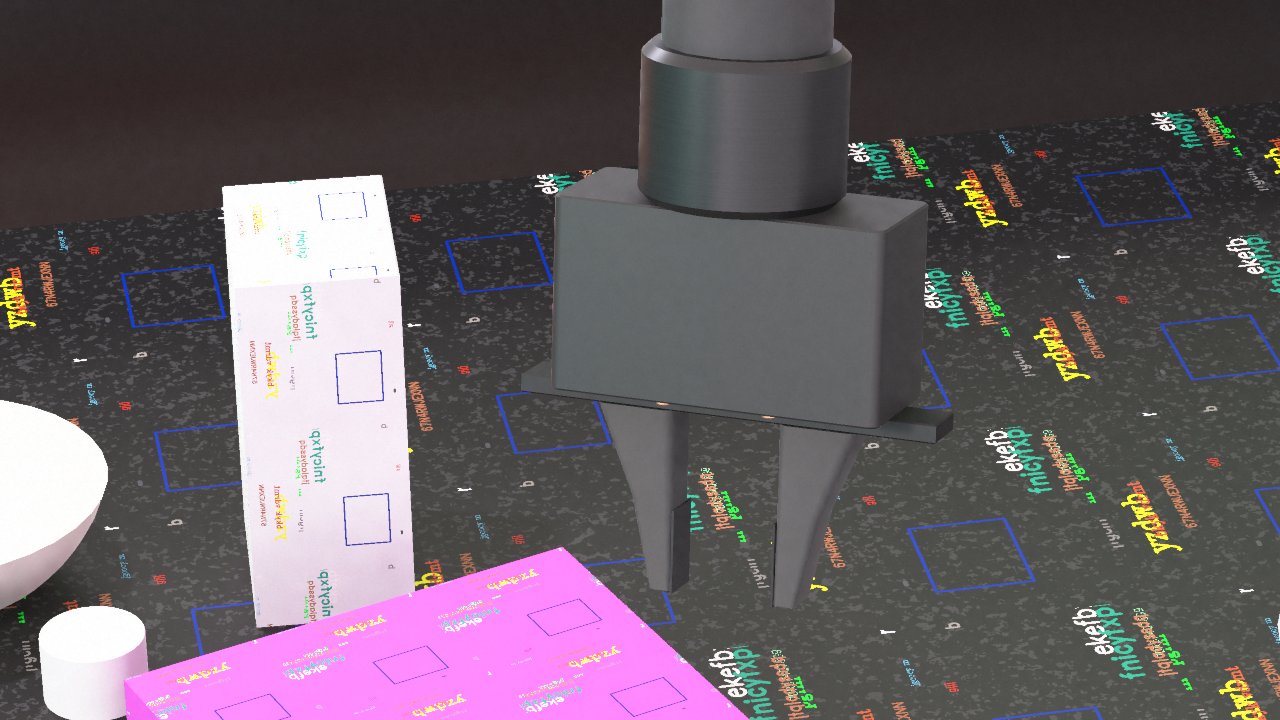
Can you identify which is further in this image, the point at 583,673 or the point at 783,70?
the point at 583,673

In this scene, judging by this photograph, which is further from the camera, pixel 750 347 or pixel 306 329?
pixel 306 329

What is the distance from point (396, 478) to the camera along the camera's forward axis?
2140 millimetres

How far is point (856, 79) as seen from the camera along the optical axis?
2.66 m

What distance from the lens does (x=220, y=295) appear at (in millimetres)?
2423

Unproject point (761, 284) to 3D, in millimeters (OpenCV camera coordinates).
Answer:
(36, -23, 1572)

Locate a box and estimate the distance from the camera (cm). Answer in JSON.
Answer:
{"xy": [319, 396], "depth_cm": 211.8}

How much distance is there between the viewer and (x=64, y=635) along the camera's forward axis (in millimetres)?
2111

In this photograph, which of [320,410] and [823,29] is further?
[320,410]

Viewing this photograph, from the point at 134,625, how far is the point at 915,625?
318mm

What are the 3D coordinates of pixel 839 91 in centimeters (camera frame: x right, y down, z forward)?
(5.9, -8.0, 156.8)

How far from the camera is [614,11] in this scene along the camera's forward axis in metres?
2.62

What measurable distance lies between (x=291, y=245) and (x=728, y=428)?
0.27m

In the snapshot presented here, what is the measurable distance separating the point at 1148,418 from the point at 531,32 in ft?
1.49

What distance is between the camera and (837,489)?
160.2 cm

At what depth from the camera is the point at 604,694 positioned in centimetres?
201.3

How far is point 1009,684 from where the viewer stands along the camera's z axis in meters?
2.12

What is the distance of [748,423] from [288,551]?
25.3cm
